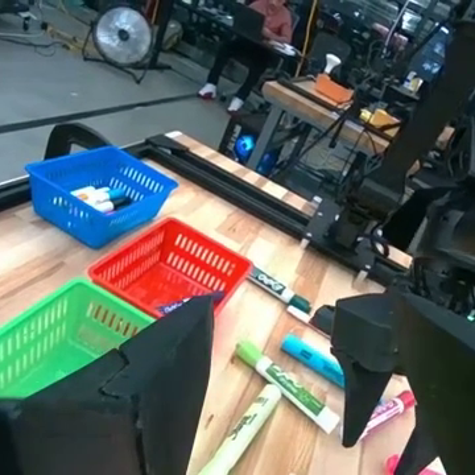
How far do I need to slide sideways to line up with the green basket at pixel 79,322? Left: 17.0 cm.
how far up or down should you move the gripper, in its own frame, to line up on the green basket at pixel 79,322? Down: 13.1 cm.
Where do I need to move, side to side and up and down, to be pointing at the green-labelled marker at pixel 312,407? Right: 2.9 cm and down: 22.7 cm.
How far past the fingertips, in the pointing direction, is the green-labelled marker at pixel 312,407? 22.7 cm.
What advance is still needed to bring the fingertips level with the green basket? 21.6 cm.
